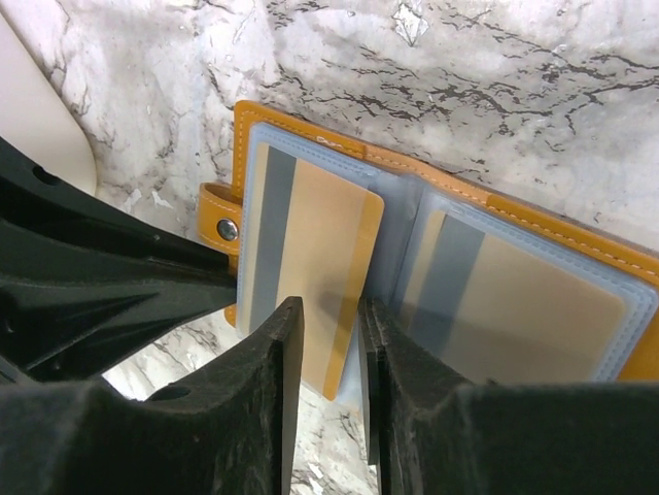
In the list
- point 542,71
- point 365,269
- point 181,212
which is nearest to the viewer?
point 542,71

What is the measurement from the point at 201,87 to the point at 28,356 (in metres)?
0.120

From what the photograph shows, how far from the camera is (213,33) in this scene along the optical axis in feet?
0.582

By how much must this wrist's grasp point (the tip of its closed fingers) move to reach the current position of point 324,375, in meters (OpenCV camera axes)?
(-0.003, 0.028, 0.016)

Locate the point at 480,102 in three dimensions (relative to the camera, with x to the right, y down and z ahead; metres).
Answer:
(0.041, -0.039, 0.119)

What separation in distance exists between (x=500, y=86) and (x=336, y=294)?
7.9 cm

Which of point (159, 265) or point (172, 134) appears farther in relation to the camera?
point (172, 134)

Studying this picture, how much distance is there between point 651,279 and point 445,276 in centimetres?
4.9

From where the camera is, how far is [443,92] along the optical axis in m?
0.125

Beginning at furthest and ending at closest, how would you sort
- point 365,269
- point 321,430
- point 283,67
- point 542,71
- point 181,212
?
point 181,212, point 321,430, point 283,67, point 365,269, point 542,71

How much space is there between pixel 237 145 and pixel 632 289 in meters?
0.135

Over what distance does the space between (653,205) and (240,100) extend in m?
0.133

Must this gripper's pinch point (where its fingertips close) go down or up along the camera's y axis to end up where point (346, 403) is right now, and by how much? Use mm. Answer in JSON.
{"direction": "down", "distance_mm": 43}

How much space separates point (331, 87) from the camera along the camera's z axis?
149 millimetres

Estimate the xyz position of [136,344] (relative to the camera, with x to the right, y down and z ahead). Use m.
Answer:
(-0.078, 0.039, 0.184)

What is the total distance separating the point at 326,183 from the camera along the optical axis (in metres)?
0.137

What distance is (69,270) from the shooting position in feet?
0.471

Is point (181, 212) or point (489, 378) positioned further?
point (181, 212)

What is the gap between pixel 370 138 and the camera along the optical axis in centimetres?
14.4

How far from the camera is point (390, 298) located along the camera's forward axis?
5.54 inches

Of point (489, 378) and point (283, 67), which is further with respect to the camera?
point (283, 67)

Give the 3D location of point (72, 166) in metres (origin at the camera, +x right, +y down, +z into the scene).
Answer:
(-0.143, -0.045, 0.255)

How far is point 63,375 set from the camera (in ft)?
0.562

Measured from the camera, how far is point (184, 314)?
18.7 centimetres

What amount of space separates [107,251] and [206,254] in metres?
0.037

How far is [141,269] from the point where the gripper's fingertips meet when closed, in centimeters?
7.0

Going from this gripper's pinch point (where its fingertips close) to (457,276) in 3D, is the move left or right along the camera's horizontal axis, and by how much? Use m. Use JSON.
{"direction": "right", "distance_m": 0.034}
